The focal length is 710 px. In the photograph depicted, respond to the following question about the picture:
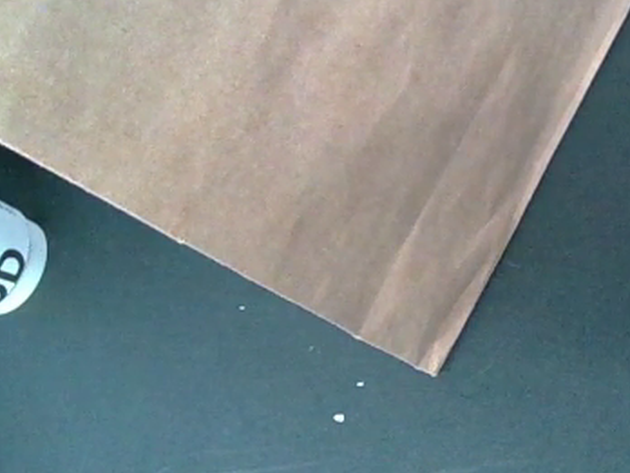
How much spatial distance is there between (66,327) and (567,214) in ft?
0.922

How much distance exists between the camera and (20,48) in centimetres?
14.5

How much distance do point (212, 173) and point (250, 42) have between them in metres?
0.033

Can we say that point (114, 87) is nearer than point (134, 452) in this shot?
Yes

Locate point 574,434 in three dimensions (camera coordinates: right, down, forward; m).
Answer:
(0.100, 0.076, 0.259)

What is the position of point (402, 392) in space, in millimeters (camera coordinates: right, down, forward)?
(38, 67, 300)

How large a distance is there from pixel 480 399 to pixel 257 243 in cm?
13.2

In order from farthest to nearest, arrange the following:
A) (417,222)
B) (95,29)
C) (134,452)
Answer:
(134,452)
(417,222)
(95,29)

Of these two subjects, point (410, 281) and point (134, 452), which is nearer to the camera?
point (410, 281)

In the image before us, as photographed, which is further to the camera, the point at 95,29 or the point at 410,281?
the point at 410,281

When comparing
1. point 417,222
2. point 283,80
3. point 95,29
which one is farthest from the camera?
point 417,222

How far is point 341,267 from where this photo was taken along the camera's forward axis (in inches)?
9.10

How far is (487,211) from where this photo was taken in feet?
0.925

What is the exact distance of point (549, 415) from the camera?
26.6 centimetres

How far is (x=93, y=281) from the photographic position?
1.367 ft

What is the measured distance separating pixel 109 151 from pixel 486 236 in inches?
6.69

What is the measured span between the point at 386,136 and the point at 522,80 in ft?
0.251

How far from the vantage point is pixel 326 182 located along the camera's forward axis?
0.699ft

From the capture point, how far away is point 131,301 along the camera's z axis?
1.301 ft

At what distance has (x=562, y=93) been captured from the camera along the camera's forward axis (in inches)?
11.51

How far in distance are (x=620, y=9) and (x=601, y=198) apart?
3.44 inches

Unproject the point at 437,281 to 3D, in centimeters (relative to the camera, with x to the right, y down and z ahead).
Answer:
(4.8, 1.8, 27.3)

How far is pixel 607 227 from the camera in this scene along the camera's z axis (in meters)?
0.281
